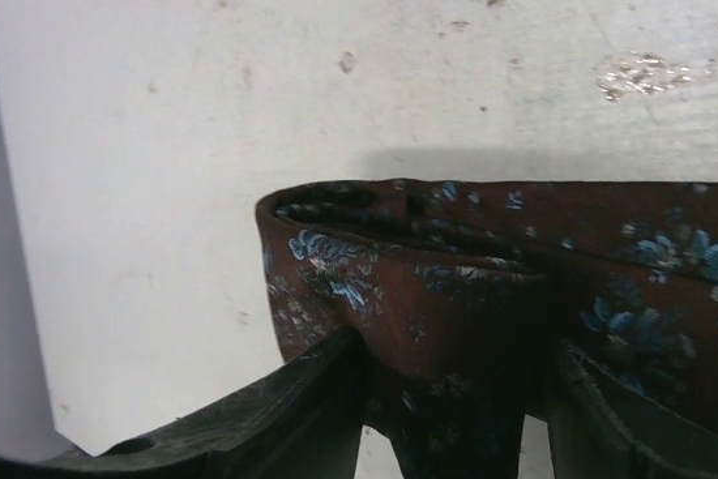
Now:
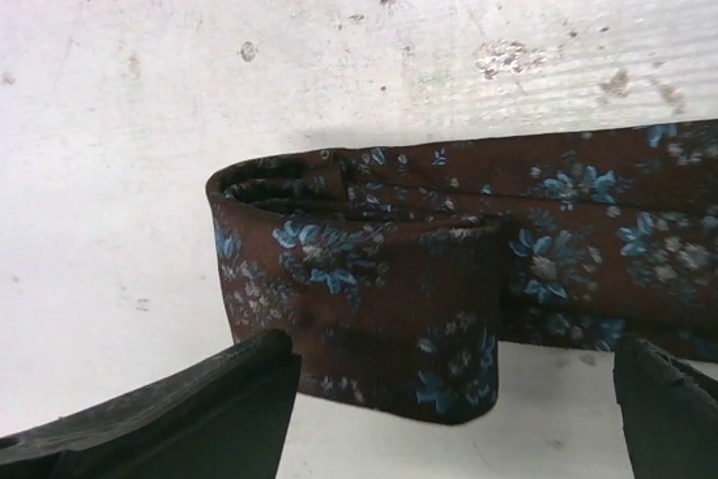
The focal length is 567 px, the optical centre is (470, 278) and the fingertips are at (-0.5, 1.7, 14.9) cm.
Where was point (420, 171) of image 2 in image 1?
[493, 214]
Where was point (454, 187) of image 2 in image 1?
[530, 236]
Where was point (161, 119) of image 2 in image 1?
[267, 132]
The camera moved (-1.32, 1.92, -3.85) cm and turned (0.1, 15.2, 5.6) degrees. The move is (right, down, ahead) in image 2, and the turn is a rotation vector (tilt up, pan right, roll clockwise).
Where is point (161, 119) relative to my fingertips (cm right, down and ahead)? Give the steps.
Same point in image 1: (267, 132)
Lens distortion: small
Without the rotation = (267, 132) rotated by (-0.1, -15.2, -5.6) degrees = (58, 143)
Parallax in x = 58 - 161 = -103 px
Pixels from centre = 58 - 470 = -412 px
Depth = (focal length * move right - pixels from centre * move ahead) / parallax = (567 * (-1.32) - (-412) * (-3.85)) / (-103) = (-748.44 - 1586.2) / (-103) = -2334.64 / (-103) = 22.7 cm
Right of the camera = (x - centre x) * depth / focal length = (161 - 470) * 22.7 / 567 = -12.4 cm
Down from the camera = (y - centre y) * depth / focal length = (119 - 278) * 22.7 / 567 = -6.4 cm
From the fingertips = (right, down, depth) - fingertips = (-12.4, -6.4, 22.7) - (-0.5, 1.7, 14.9) = (-11.9, -8.1, 7.8) cm
Between the fingers? no
